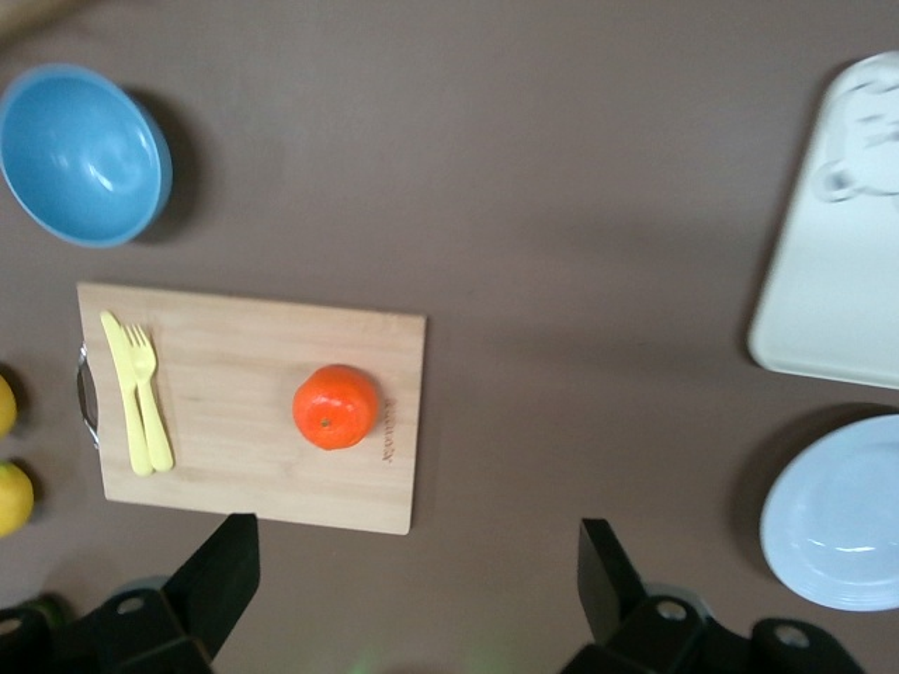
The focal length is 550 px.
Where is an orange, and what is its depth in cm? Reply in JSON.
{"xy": [339, 400], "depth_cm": 47.1}
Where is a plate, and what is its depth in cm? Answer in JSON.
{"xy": [832, 506], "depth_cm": 54.0}
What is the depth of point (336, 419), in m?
0.47
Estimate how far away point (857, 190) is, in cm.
45.7
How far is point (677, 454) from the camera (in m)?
0.54
